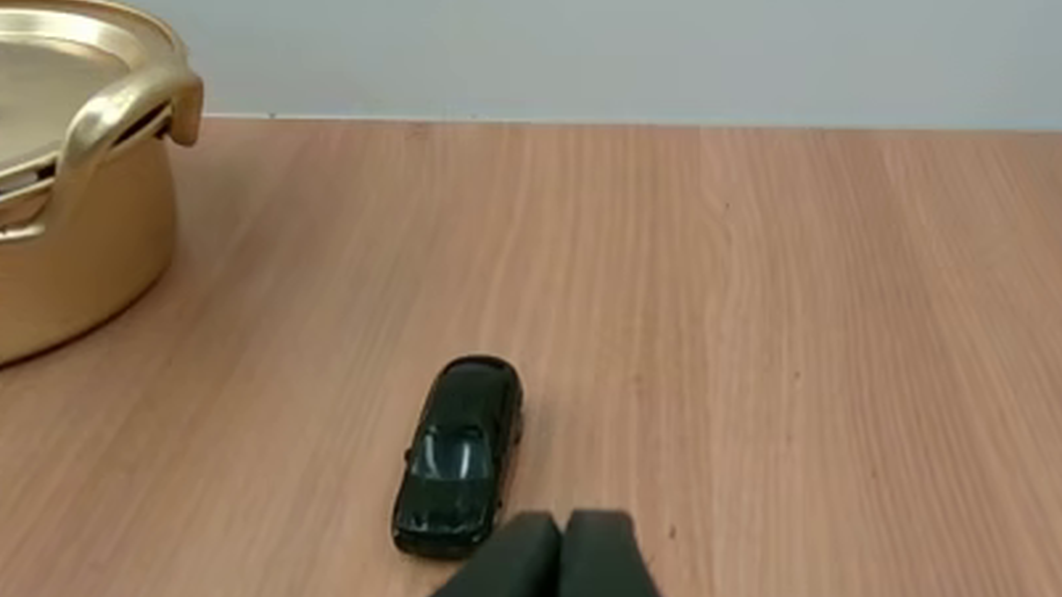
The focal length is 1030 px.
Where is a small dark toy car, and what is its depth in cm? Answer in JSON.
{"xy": [455, 453], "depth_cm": 27.9}
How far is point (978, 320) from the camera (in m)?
0.362
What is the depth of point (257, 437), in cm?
30.6
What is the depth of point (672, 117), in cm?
48.2
